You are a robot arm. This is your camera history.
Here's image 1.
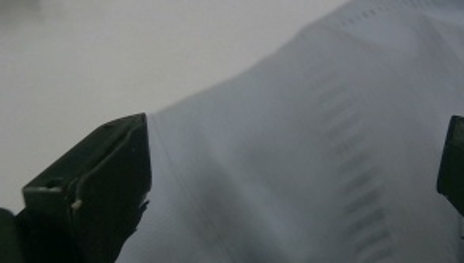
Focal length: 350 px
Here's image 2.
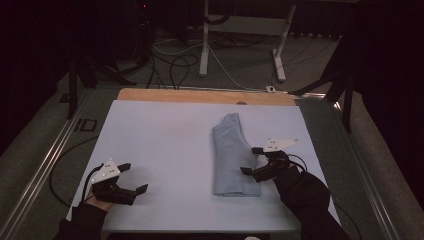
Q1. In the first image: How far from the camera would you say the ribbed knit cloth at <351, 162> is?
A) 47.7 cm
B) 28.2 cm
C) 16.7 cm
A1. C

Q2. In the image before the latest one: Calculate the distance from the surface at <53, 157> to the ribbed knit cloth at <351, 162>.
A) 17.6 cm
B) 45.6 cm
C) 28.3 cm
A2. A

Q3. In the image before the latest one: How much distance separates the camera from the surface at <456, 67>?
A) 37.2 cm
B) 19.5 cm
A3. B

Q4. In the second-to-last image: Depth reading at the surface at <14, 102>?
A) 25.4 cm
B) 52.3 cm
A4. A

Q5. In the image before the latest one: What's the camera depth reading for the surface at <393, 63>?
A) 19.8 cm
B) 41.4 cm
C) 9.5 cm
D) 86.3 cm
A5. A

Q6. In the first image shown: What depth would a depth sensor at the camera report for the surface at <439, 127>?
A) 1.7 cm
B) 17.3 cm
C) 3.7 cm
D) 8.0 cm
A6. B

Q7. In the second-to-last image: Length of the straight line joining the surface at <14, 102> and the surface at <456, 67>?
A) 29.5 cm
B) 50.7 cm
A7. A

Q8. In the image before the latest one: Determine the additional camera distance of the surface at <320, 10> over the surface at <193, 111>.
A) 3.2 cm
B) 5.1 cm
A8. B

